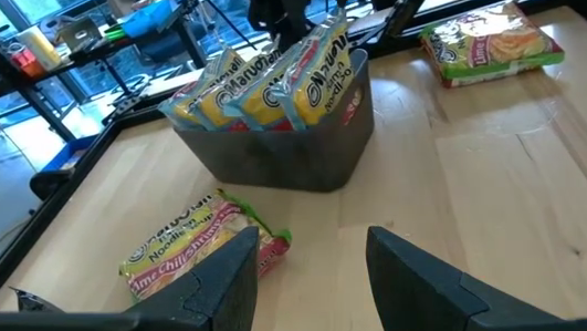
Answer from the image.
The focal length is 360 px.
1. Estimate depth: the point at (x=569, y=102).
34.9 centimetres
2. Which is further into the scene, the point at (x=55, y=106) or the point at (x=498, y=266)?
the point at (x=55, y=106)
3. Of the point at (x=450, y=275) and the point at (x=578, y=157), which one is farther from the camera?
the point at (x=578, y=157)
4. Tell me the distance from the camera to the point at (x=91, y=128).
311.6 centimetres
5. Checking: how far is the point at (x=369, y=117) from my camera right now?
39.9 centimetres
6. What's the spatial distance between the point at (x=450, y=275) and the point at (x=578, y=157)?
30.1 centimetres
